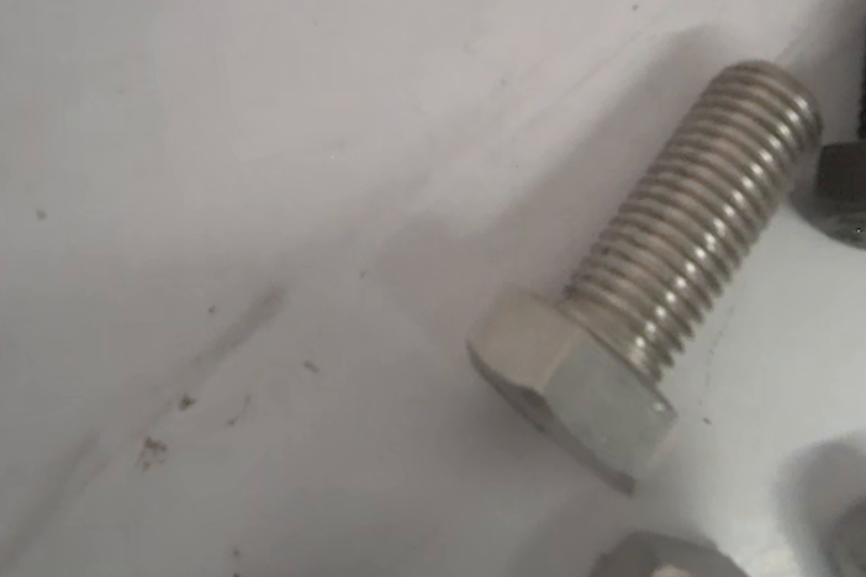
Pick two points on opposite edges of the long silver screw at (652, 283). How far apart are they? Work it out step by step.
Actual span ≈ 5.0 cm
Endpoints: (539, 427), (806, 89)
Span in pixels = √((806 - 539)² + (427 - 89)²) = 431 px
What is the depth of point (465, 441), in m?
0.11
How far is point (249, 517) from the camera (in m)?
0.10
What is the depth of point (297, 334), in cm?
10.4
